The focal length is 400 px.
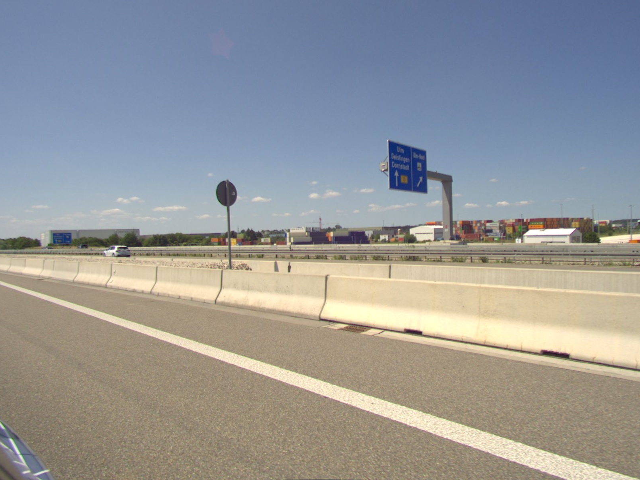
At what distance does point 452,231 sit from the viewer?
1592 inches

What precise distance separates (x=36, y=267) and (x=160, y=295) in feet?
45.9

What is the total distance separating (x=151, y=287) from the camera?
12367mm

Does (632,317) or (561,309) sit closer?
(632,317)

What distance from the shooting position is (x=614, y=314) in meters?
4.69

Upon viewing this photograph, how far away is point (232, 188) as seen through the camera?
12.0m

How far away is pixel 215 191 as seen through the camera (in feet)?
38.2

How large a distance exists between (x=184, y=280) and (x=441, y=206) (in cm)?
3384

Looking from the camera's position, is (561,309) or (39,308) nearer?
(561,309)

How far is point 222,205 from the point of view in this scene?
11.7 m

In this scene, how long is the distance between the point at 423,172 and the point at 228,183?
27441mm

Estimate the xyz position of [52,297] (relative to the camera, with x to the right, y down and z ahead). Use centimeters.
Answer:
(-808, 167, 1219)

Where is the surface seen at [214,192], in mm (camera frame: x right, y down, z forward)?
(-3025, -1341, 11540)

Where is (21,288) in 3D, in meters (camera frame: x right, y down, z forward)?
(-11.11, 1.76, 15.02)

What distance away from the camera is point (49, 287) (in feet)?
49.8

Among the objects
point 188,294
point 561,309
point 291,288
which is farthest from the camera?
point 188,294

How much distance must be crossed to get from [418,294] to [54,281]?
18.4 meters

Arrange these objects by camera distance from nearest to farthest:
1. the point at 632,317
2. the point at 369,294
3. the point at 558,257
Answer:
the point at 632,317 → the point at 369,294 → the point at 558,257

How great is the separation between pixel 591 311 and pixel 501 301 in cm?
104

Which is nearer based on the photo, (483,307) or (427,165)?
(483,307)

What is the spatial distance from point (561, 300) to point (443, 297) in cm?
159

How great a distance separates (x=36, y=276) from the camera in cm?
2069

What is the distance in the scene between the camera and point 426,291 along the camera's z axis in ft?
20.6
